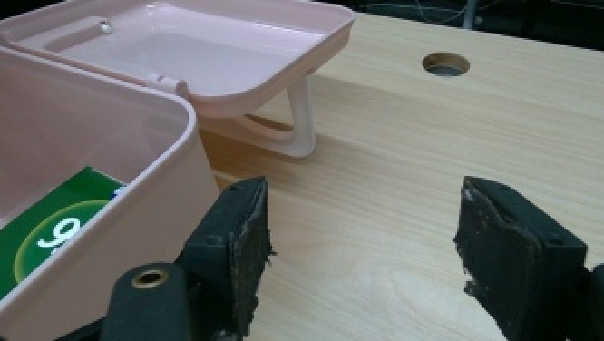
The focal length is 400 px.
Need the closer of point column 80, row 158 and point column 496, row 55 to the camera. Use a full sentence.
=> Between point column 80, row 158 and point column 496, row 55, the one closer to the camera is point column 80, row 158.
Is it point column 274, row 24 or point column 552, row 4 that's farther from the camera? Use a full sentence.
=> Measured from the camera, the farther of point column 274, row 24 and point column 552, row 4 is point column 552, row 4.
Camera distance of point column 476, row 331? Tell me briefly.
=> Point column 476, row 331 sits 21.7 cm from the camera.
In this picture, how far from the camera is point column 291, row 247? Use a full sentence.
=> The camera sees point column 291, row 247 at a depth of 27.3 cm.
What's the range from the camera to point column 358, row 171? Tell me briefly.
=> Point column 358, row 171 is at a depth of 31.6 cm.
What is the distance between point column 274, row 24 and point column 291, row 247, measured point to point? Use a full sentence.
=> In the real scene, point column 274, row 24 and point column 291, row 247 are separated by 18.1 cm, point to point.
